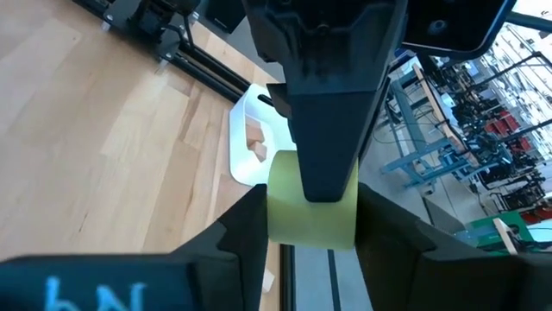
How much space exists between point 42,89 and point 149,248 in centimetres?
25.3

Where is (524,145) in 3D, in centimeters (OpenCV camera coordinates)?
(313.4, -11.0, 344.7)

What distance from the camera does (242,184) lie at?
0.535m

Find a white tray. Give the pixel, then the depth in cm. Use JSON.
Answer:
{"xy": [246, 142], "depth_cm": 51.9}

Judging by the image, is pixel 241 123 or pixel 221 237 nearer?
pixel 221 237

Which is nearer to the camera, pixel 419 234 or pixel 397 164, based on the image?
pixel 419 234

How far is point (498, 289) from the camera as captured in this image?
38 mm

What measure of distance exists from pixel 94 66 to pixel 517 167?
4.565 meters

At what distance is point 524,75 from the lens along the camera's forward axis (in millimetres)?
3454

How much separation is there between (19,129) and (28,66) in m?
0.097

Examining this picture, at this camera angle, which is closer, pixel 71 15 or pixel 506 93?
pixel 71 15

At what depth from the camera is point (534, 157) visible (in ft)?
11.163

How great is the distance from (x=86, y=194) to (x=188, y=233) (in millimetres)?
143

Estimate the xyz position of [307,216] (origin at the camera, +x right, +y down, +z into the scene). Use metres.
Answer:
(0.011, 0.021, 0.096)

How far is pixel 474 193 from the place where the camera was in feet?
12.523

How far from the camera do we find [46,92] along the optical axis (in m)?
0.364

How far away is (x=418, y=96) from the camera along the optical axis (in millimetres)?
3733

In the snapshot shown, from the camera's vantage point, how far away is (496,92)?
11.662 ft
